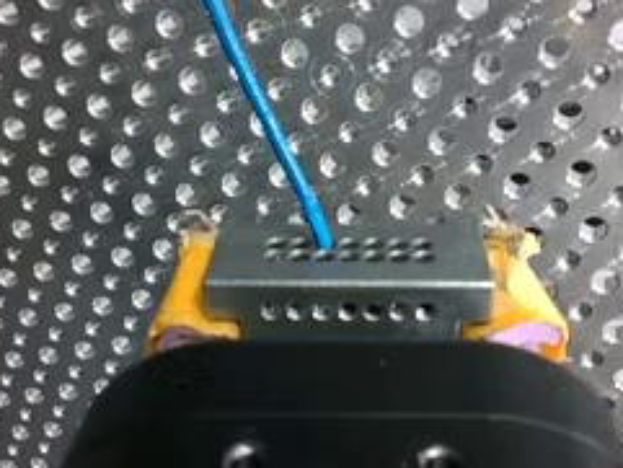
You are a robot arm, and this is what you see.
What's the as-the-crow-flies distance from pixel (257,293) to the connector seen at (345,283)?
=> around 1.3 centimeters
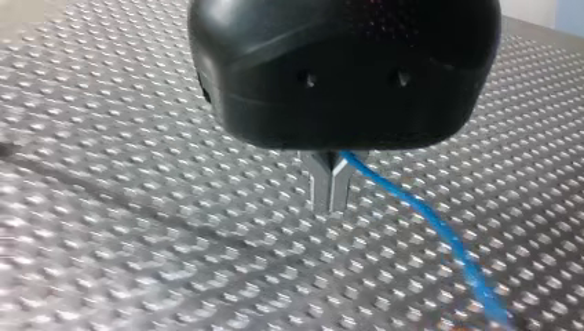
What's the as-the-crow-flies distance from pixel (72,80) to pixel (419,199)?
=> around 30.7 centimeters
